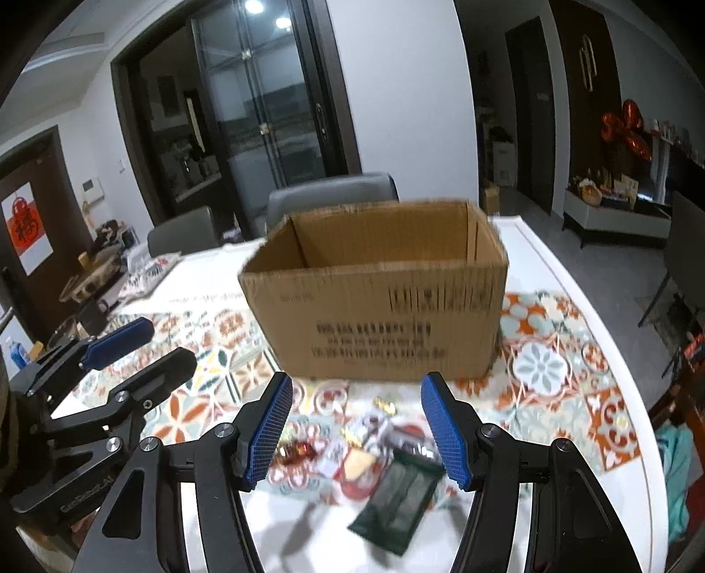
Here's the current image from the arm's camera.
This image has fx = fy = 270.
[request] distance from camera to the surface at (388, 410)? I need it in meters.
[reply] 0.260
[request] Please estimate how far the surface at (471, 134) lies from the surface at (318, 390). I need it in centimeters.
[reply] 133.2
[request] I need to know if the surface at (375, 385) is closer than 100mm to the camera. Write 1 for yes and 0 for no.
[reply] 0
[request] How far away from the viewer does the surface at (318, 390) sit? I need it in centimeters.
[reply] 29.8
